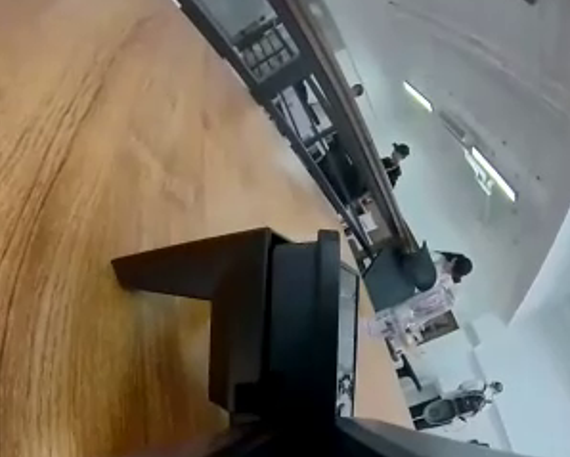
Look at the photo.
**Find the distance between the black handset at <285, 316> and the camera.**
Around 3.7in.

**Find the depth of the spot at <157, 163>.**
Around 9.1in.

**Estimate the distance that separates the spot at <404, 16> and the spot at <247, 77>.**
Around 213.8in.

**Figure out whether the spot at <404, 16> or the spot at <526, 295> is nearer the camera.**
The spot at <526, 295>.

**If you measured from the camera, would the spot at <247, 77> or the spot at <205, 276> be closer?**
The spot at <205, 276>.

